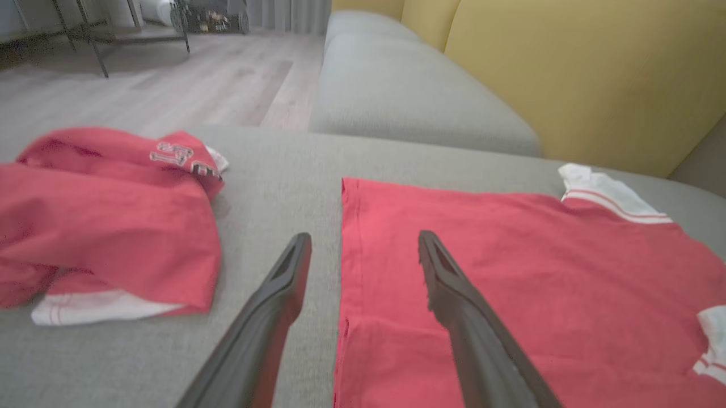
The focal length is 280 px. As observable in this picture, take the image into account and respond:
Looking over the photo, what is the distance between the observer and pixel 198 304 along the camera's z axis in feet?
0.613

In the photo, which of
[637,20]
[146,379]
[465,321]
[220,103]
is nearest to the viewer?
[465,321]

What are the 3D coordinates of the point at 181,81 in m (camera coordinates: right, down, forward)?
(-1.043, -0.773, 1.546)

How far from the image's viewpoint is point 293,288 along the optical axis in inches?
3.19

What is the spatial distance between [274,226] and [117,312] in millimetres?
128

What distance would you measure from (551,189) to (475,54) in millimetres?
995

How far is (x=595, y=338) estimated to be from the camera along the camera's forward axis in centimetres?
20.7

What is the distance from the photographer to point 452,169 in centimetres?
38.4

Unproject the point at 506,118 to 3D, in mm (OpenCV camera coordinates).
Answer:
(360, -245, 688)

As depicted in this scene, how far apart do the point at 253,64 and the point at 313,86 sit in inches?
22.59

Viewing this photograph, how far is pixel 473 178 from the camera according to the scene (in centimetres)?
37.2

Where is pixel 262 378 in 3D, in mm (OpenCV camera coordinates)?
(-22, 36, 60)

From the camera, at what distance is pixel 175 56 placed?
1.884m

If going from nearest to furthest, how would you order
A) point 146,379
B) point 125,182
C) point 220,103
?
point 146,379, point 125,182, point 220,103

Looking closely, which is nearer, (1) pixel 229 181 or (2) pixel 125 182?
(2) pixel 125 182

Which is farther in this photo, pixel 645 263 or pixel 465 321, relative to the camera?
pixel 645 263

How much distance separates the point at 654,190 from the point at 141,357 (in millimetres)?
697

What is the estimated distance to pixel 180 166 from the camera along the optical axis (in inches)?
9.28

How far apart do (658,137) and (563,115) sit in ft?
0.651

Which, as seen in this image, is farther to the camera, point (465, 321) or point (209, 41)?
point (209, 41)

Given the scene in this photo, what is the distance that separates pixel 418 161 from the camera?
39.4 cm

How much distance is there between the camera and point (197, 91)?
1455 mm

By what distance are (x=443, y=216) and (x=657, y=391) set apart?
0.690 ft
